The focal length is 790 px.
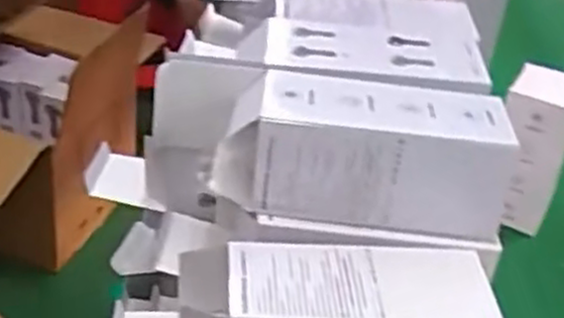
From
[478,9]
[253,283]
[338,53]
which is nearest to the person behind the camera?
[253,283]

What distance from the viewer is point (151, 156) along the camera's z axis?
1.997ft

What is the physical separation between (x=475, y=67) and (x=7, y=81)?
1.534 m

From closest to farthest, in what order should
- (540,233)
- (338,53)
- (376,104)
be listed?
(376,104) → (338,53) → (540,233)

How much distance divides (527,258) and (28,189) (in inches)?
39.74

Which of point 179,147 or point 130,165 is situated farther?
point 130,165

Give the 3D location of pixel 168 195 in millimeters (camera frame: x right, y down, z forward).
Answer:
(-91, 29, 626)

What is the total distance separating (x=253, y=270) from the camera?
1.618ft

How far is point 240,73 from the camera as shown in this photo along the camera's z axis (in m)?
0.559

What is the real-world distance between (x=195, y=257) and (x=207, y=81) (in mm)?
130

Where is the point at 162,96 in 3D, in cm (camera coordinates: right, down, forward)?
(-8.7, -4.5, 57.0)

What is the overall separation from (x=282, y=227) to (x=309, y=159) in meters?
0.053

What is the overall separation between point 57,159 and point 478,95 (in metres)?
1.314

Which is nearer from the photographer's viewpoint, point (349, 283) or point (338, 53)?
point (349, 283)

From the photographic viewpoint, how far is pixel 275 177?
52.3cm

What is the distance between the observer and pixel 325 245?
0.520 m

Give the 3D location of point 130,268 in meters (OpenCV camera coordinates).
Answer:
(-0.137, 0.100, 0.714)

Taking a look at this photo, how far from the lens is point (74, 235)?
1785mm

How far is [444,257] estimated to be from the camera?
1.699 ft

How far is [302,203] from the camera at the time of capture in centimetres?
53.3

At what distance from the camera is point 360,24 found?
0.642 m

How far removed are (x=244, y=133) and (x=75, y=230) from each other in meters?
1.363

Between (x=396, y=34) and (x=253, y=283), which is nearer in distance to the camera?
(x=253, y=283)
